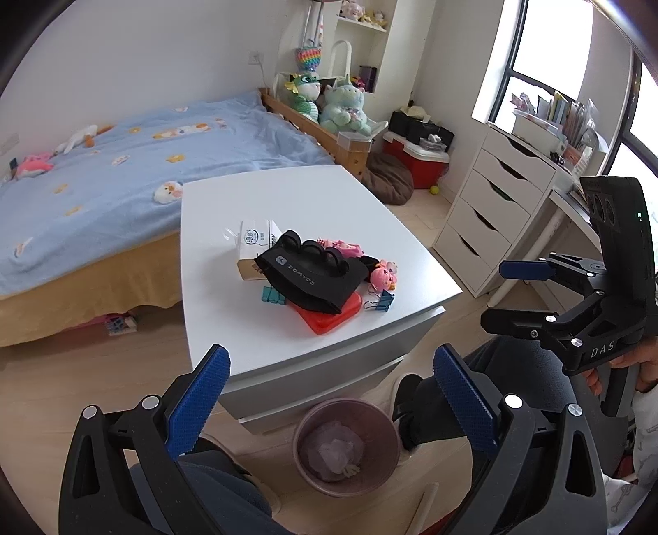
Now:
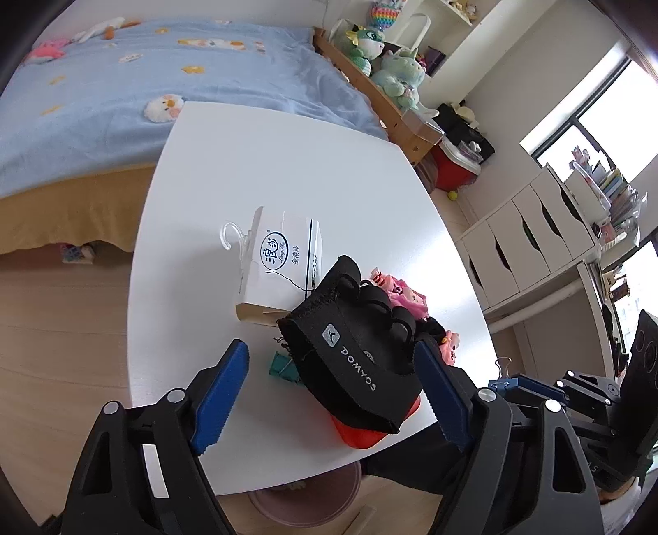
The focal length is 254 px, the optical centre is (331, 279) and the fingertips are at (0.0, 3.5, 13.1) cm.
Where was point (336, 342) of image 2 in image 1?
[284, 263]
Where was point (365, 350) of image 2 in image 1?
[308, 269]
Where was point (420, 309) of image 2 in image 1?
[353, 251]
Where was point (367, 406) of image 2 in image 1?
[311, 293]
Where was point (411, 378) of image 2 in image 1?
[343, 280]
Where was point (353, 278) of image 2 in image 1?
[294, 238]
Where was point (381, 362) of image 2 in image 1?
[319, 274]
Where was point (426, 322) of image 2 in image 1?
[359, 257]
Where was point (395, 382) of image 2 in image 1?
[330, 281]
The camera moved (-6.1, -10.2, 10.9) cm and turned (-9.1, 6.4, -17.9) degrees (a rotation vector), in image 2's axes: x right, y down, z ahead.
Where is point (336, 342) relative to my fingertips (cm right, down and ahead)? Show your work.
In image 1: (284, 263)
Lens distortion: small
Corrected for the turn = (284, 263) rotated by (9.1, -6.4, 17.9) degrees = (267, 202)
Disparity in y = 202 - 342 = -140 px
Pixels from centre = 202 - 279 = -77 px
Depth = (focal length * move down - pixels from centre * move ahead) / disparity = (254 * (-10.2) - (-77) * 10.9) / (-140) = (-2590.8 - (-839.3)) / (-140) = -1751.5 / (-140) = 12.5 cm
Right of the camera = (x - centre x) * depth / focal length = (336 - 331) * 12.5 / 254 = 0.2 cm
Down from the camera = (y - centre y) * depth / focal length = (342 - 279) * 12.5 / 254 = 3.1 cm
From the fingertips = (right, down, depth) - fingertips = (0.2, 3.1, 12.5) - (0.0, 3.5, 13.1) = (0.2, -0.4, -0.6) cm
Is that point where the fingertips would close? yes
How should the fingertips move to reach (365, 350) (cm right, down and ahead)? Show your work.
In image 1: (308, 269)
Lens distortion: small
Corrected for the turn = (308, 269) rotated by (9.1, -6.4, 17.9) degrees = (289, 217)
Disparity in y = 217 - 350 = -133 px
Pixels from centre = 217 - 279 = -62 px
Depth = (focal length * move down - pixels from centre * move ahead) / disparity = (254 * (-10.2) - (-62) * 10.9) / (-133) = (-2590.8 - (-675.8)) / (-133) = -1915 / (-133) = 14.4 cm
Right of the camera ≈ 2.0 cm
Down from the camera ≈ 4.2 cm
From the fingertips = (right, down, depth) - fingertips = (2.0, 4.2, 14.4) - (0.0, 3.5, 13.1) = (2.0, 0.7, 1.3) cm
Is that point where the fingertips would close? maybe
